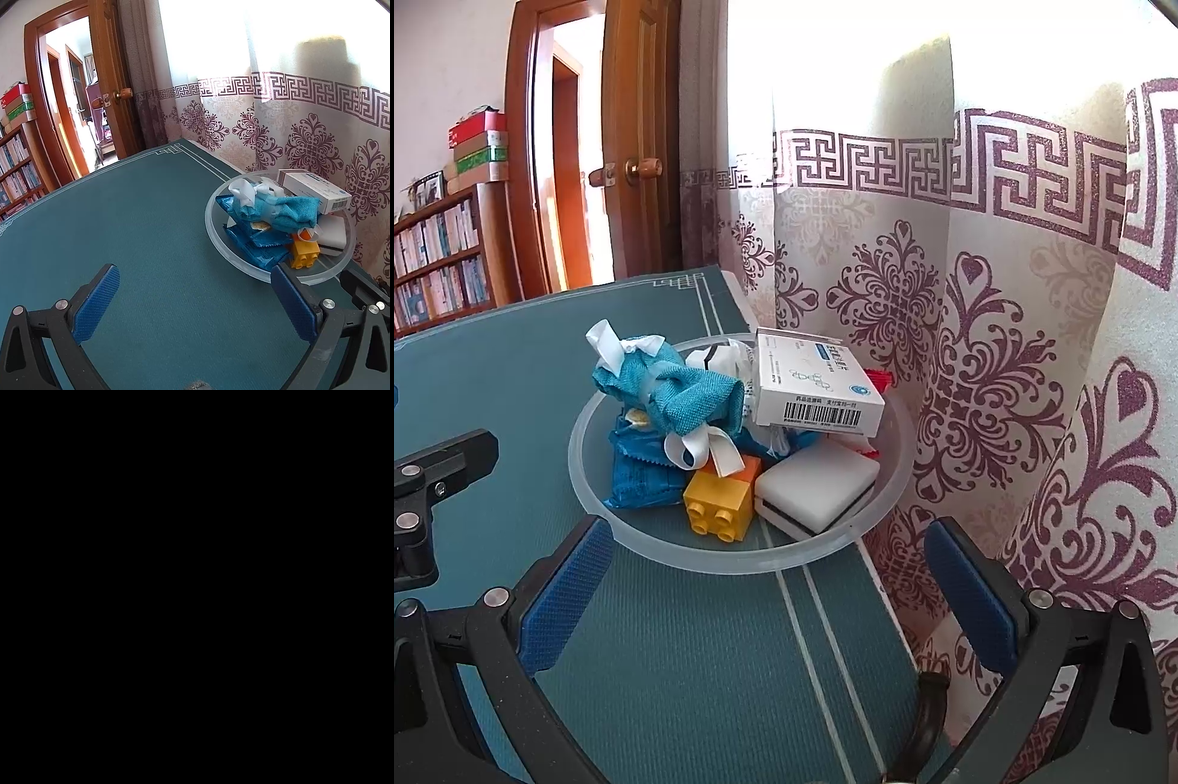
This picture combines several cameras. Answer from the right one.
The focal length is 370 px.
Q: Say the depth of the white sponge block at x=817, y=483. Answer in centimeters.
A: 19.0
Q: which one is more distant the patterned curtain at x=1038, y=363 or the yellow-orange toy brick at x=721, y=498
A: yellow-orange toy brick
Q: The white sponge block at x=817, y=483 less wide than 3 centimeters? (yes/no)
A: no
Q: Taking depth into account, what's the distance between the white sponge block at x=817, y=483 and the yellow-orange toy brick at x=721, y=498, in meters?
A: 0.051
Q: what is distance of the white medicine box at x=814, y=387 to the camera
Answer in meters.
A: 0.178
